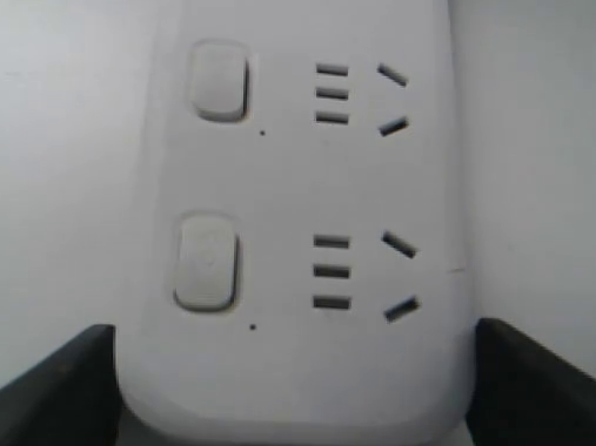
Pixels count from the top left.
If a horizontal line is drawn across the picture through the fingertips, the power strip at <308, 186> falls above it.
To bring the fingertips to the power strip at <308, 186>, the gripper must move 2 mm right, 38 mm up and 18 mm forward.
